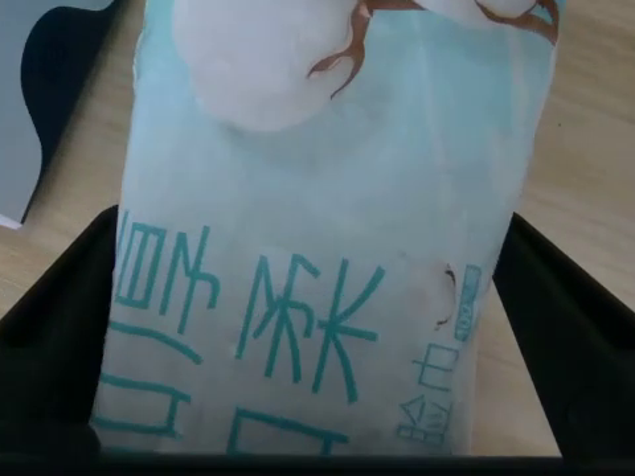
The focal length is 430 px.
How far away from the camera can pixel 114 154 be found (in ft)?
0.501

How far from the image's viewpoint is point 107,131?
0.501 feet

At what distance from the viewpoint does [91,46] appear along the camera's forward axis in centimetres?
15.1

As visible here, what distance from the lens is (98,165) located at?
15.2 cm

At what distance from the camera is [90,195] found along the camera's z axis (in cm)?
15.1

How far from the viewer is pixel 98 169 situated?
0.498 feet

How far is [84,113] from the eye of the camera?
0.153 metres

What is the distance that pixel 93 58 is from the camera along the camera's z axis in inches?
6.10
